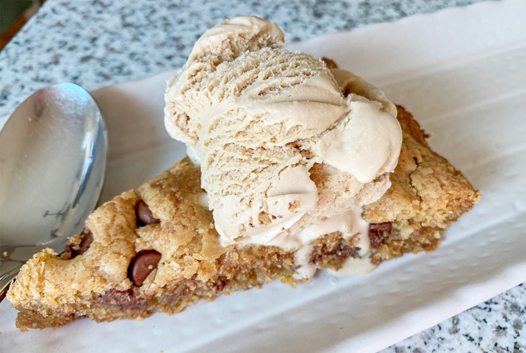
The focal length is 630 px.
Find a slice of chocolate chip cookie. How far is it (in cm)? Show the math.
Pixel: (190, 251)
Edges: (10, 289), (478, 193)
Apparent span = √((478 - 10)² + (289 - 193)²) = 478 px
True span ≈ 13.5 cm
Distance = focal length × true span / apparent span = 630 × 13.5 / 478 = 17.8 cm
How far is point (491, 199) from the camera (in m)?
0.195
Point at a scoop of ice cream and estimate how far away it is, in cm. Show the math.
Pixel: (278, 134)
Edges: (186, 63), (371, 201)
Apparent span = √((371 - 186)² + (201 - 63)²) = 231 px
True span ≈ 6.0 cm
Distance = focal length × true span / apparent span = 630 × 6.0 / 231 = 16.4 cm
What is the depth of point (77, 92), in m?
0.204
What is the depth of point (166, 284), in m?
0.174
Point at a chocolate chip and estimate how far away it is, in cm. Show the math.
Pixel: (142, 266)
Edges: (131, 280), (154, 250)
Apparent span = √((154 - 131)² + (280 - 250)²) = 38 px
True span ≈ 1.1 cm
Distance = focal length × true span / apparent span = 630 × 1.1 / 38 = 18.2 cm
